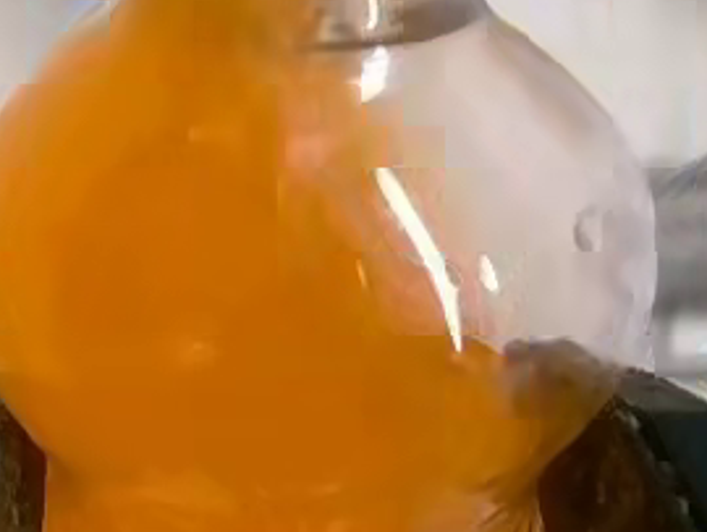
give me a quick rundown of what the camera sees It's a blurry close-up of a rounded, transparent container with orange contents, mostly on the left and along the bottom. Bright reflections show on its clear right side. There are dark brown and black areas at the lower corners and a pale, out-of-focus background.
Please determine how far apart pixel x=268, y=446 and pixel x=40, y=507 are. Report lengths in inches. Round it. roughly 1 in
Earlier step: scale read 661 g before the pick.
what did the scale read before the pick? The scale read 661 g before the pick.
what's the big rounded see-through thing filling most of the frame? It looks like a clear, round-sided container with orange liquid or something similar inside.
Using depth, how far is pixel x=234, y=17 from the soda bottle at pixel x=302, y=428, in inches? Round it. roughly 1 in
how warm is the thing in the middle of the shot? Can't tell from a photo.
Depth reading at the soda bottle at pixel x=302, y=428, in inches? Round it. roughly 3 in
